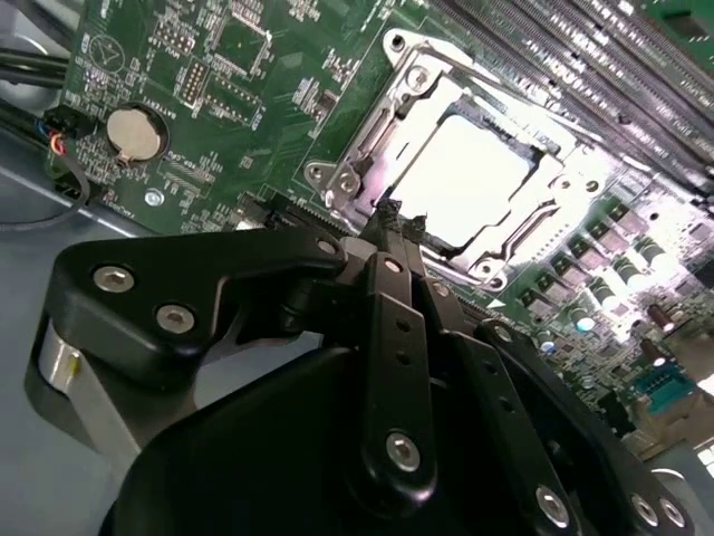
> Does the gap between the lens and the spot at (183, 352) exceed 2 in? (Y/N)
Y
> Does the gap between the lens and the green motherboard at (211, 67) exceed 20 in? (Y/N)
N
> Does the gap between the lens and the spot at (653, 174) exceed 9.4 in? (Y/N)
N
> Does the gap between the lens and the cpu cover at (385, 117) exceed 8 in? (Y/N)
N
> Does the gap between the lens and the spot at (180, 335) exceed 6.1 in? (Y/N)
N
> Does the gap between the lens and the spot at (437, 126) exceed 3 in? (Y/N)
Y
